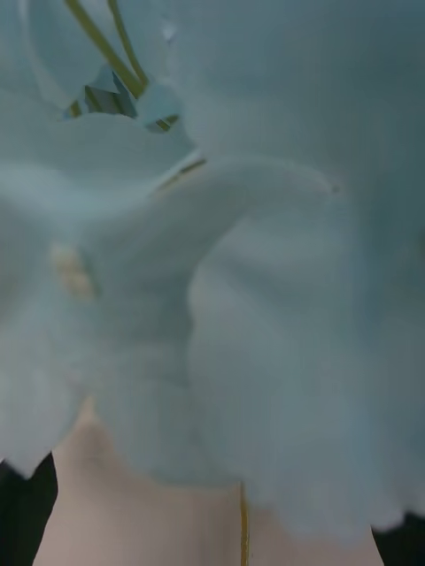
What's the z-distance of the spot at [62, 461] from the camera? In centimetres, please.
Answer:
Roughly 12.5 cm.
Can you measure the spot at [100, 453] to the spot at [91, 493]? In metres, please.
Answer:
Roughly 0.016 m in a straight line.
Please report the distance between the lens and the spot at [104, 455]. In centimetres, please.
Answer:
12.8 cm or so.
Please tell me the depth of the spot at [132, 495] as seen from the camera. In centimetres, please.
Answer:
I'd estimate 13.1 cm.
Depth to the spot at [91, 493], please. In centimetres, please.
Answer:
12.8 cm or so.
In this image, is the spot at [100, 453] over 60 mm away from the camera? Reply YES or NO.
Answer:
YES.
